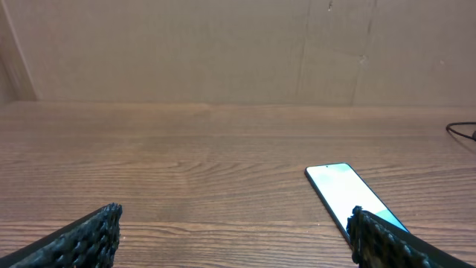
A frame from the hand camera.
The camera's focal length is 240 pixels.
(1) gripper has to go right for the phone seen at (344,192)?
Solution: Yes
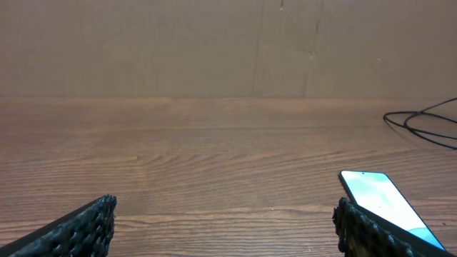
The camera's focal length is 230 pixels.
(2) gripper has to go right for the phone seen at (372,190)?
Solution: Yes
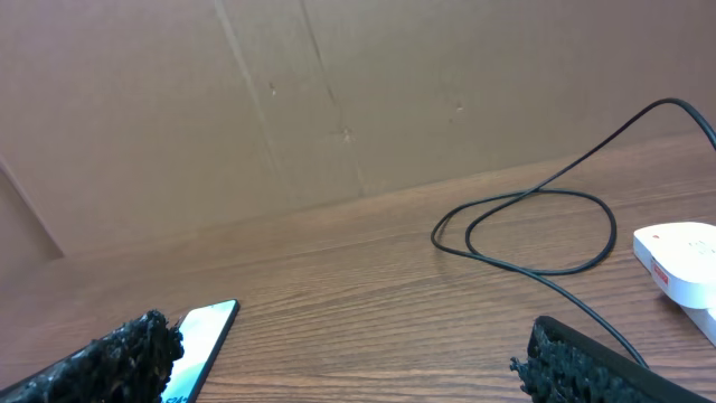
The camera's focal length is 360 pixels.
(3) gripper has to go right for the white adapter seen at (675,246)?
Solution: Yes
